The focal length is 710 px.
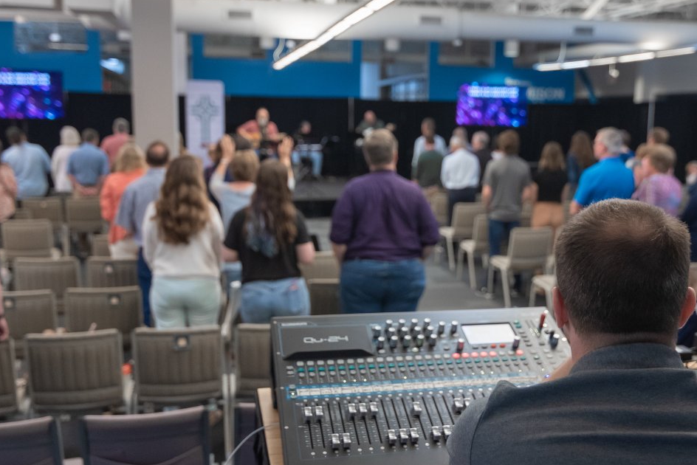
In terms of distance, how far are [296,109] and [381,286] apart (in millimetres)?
12774

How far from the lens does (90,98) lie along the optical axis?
50.5 feet

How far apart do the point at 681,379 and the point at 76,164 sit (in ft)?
25.5

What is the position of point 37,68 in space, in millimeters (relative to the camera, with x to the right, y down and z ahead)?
(-6511, -3465, 15366)

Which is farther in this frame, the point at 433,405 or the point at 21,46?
the point at 21,46

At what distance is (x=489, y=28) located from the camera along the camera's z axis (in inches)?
483

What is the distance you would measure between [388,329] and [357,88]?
1515cm

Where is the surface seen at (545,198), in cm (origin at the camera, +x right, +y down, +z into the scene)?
(188, -33, 662)

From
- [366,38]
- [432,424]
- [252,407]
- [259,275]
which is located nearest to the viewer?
[432,424]

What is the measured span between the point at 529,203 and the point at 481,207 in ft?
3.63

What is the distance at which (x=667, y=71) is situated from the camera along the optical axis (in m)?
15.7

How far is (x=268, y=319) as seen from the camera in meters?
3.63

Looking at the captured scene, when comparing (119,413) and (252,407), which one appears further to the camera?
(119,413)

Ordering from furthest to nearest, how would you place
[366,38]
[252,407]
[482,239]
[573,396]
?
1. [366,38]
2. [482,239]
3. [252,407]
4. [573,396]

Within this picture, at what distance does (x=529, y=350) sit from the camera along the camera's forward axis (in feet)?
5.69

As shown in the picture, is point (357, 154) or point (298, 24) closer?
point (298, 24)

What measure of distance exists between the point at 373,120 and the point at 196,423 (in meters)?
10.7

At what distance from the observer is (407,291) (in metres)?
3.70

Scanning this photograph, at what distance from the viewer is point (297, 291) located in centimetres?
364

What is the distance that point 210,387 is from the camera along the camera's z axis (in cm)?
324

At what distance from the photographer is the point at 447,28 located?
478 inches

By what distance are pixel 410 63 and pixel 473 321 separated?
16.1 meters

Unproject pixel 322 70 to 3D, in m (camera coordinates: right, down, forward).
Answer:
(-0.58, -3.73, 16.30)
